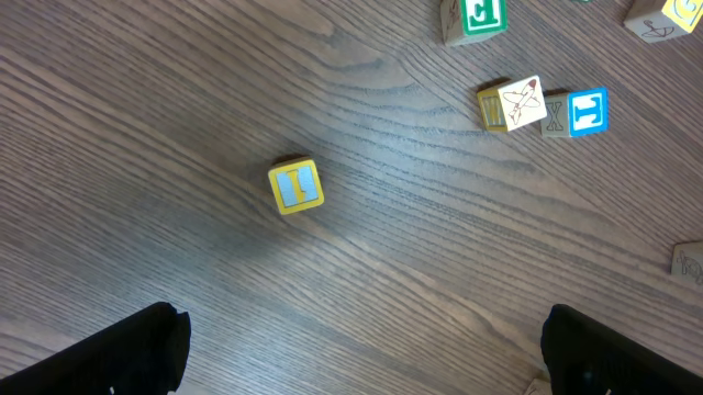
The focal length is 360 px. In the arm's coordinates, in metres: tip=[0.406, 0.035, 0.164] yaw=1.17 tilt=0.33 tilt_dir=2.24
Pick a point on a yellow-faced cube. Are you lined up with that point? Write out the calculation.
Yellow-faced cube: at (293, 179)
Going straight down, the gripper lands at: (314, 206)
Offset right in the image ≈ -0.014 m
Offset up in the image ≈ 0.023 m
Image right, in the arm's axes = (cos(yaw), sin(yaw)) = (cos(1.17), sin(1.17)) = (0.390, 0.921)
Image up, in the arm's axes = (-sin(yaw), cos(yaw)) = (-0.921, 0.390)
Move = offset right * image right + offset up * image up = -0.014 * (0.390, 0.921) + 0.023 * (-0.921, 0.390) = (-0.027, -0.004) m
Goal = tip + move = (0.406, 0.035) + (-0.027, -0.004) = (0.379, 0.031) m
Length of the move = sqrt((-0.027)^2 + (-0.004)^2) = 0.027 m
Lined up (within 0.02 m)? 0.027 >= 0.02, so no
